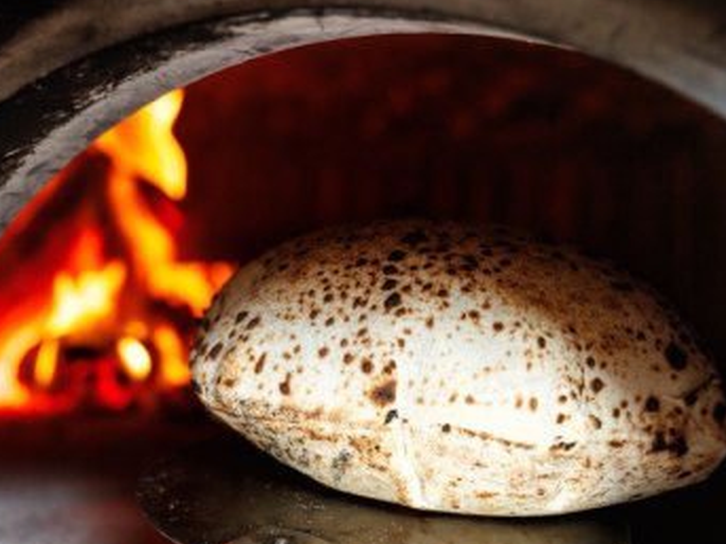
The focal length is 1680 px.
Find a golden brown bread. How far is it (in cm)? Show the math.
Pixel: (462, 373)
Opposite edges: (200, 331), (724, 411)
Apparent span = sqrt((724 - 200)**2 + (411 - 331)**2) = 530 px
True span ~ 22.0 cm
Depth = focal length * true span / apparent span = 1680 * 22.0 / 530 = 69.7 cm
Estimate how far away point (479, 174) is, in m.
1.00
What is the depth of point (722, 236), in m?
0.95
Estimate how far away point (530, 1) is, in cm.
58.3
